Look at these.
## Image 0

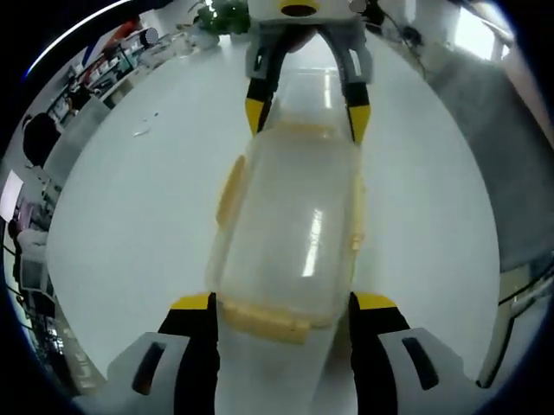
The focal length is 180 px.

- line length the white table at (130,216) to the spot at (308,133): 0.244 metres
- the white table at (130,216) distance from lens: 0.177 metres
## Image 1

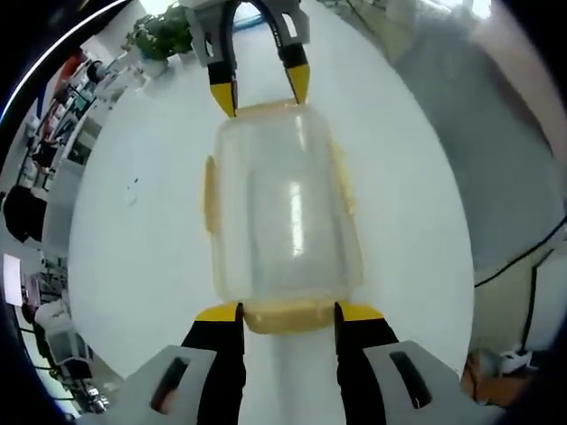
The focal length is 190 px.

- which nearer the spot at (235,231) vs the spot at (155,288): the spot at (235,231)
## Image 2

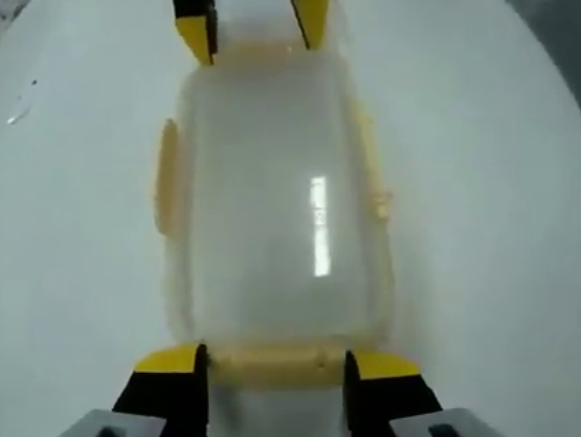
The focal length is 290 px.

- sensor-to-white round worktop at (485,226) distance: 0.137 metres
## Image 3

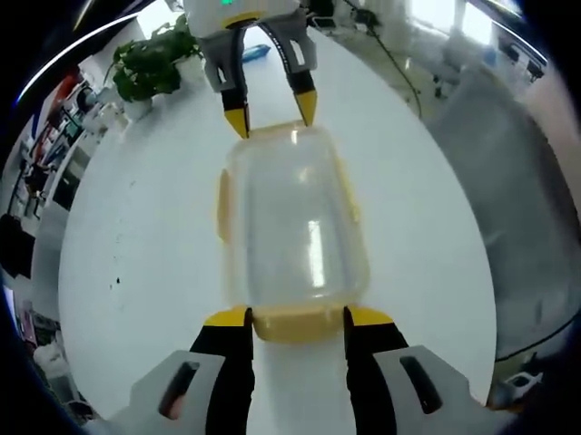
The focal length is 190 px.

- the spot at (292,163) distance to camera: 0.236 metres
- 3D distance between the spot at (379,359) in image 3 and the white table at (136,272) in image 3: 0.331 metres
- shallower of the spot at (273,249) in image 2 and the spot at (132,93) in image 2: the spot at (273,249) in image 2
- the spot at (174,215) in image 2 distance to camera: 0.157 metres
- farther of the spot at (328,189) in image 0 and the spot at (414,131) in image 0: the spot at (414,131) in image 0
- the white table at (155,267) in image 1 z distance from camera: 0.259 metres
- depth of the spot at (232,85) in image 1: 0.150 metres
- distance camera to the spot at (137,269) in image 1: 0.267 metres
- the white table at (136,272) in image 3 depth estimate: 0.218 metres
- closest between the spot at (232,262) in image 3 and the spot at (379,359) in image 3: the spot at (379,359) in image 3
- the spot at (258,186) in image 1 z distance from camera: 0.215 metres
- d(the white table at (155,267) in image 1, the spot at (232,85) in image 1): 0.290 metres
